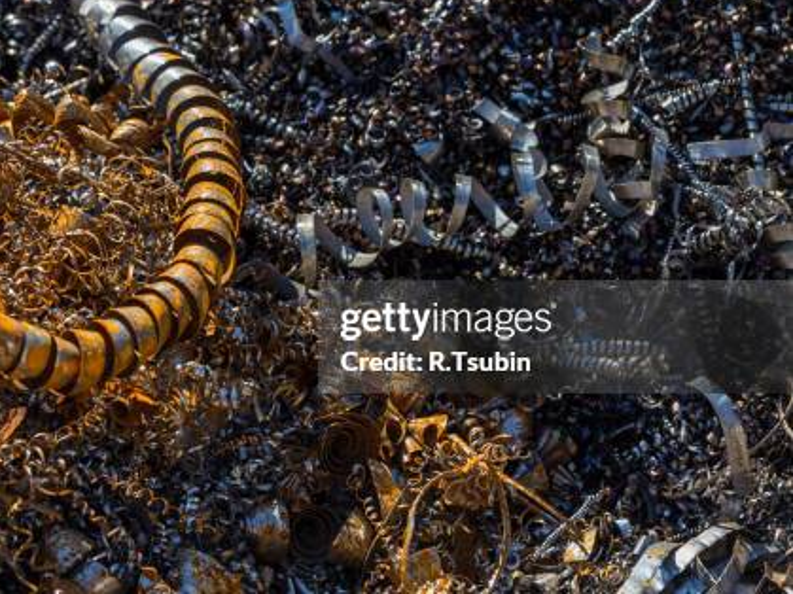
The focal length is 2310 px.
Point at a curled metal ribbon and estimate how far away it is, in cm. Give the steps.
Location: (485, 203)
Opposite edges: (299, 252), (667, 139)
Span in pixels = √((667 - 299)² + (252 - 139)²) = 385 px
Actual span ≈ 14.9 cm
Depth = focal length · actual span / span in pixels = 2310 · 14.9 / 385 = 89.4 cm
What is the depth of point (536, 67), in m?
0.922
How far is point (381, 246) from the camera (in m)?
0.895
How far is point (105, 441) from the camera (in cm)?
82.9
